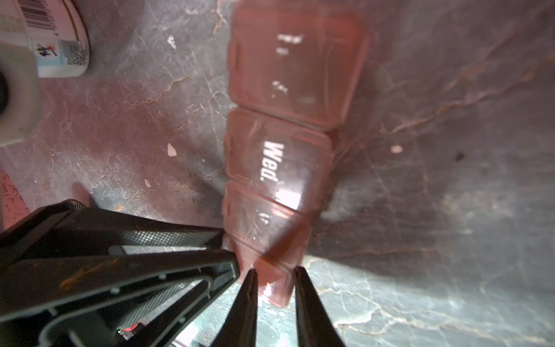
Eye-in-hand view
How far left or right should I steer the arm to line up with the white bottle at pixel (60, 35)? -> Roughly 5.0 in left.
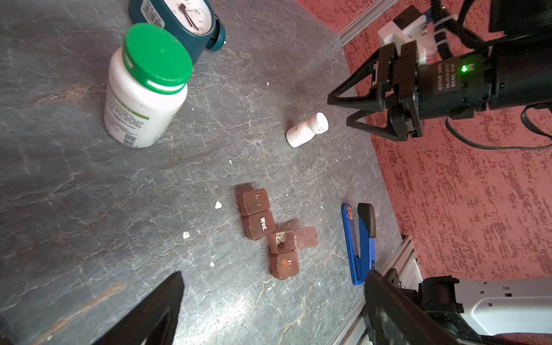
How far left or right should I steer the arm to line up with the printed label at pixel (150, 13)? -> Roughly 5.1 in left.
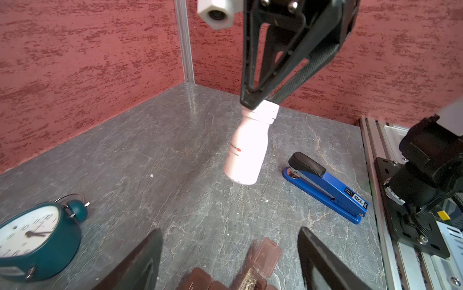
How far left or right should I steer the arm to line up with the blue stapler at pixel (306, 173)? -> Roughly 6.0 in right.
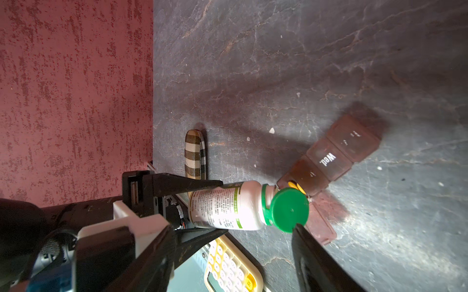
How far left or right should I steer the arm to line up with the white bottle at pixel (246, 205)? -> Roughly 0.7 in right.
